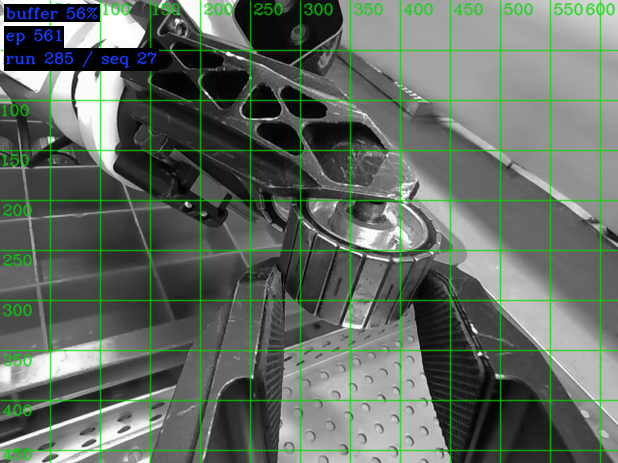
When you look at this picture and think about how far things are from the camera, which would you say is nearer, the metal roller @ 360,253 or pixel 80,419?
metal roller @ 360,253

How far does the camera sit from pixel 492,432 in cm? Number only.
6.2

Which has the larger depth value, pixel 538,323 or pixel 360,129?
pixel 538,323

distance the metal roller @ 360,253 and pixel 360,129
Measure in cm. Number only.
2.9

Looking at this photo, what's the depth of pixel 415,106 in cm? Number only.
72.1

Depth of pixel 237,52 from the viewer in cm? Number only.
9.2

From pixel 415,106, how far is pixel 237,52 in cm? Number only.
69.8

